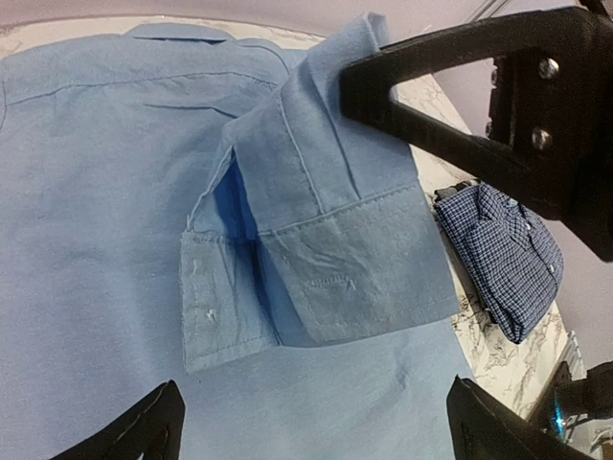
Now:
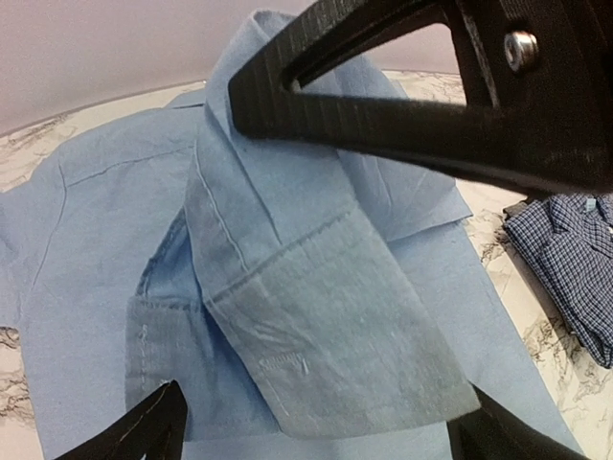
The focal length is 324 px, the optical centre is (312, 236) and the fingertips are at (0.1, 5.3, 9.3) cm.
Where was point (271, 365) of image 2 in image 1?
[315, 286]
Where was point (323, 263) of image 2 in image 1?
[390, 215]
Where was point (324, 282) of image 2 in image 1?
[387, 227]
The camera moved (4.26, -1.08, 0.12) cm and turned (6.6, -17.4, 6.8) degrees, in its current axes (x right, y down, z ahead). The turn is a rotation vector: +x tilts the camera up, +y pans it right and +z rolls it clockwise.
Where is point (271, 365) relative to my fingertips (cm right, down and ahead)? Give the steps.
In image 1: (315, 286)
Lens distortion: small
With the camera's turn undone = (315, 286) rotated by (-6.6, 17.4, -6.8) degrees = (427, 322)
Parallax in x = 427 − 271 = 156 px
Pixels from centre = 427 − 312 = 115 px
Depth = (focal length × move right − pixels from centre × move ahead) ÷ parallax = (324 × 4.26 − 115 × 0.12) ÷ 156 = (1380.24 − 13.8) ÷ 156 = 1366.44 ÷ 156 = 8.8 cm
Right of the camera ≈ -1.2 cm
Down from the camera ≈ 3.7 cm
Offset = (right, down, depth) − fingertips = (-1.2, 3.7, 8.8) − (0.1, 5.3, 9.3) = (-1.3, -1.6, -0.5) cm
Would closing now pinch that exact spot? maybe
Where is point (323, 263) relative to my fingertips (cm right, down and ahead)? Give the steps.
In image 1: (390, 215)
Lens distortion: small
With the camera's turn undone = (390, 215) rotated by (-6.6, 17.4, -6.8) degrees = (504, 236)
Parallax in x = 504 − 323 = 181 px
Pixels from centre = 504 − 312 = 192 px
Depth = (focal length × move right − pixels from centre × move ahead) ÷ parallax = (324 × 4.26 − 192 × 0.12) ÷ 181 = (1380.24 − 23.04) ÷ 181 = 1357.2 ÷ 181 = 7.5 cm
Right of the camera = (x − centre x) × depth ÷ focal length = (323 − 312) × 7.5 ÷ 324 = 0.3 cm
Down from the camera = (y − centre y) × depth ÷ focal length = (263 − 236) × 7.5 ÷ 324 = 0.6 cm
Offset = (right, down, depth) − fingertips = (0.3, 0.6, 7.5) − (0.1, 5.3, 9.3) = (0.2, -4.7, -1.8) cm
Would closing now pinch that exact spot? no
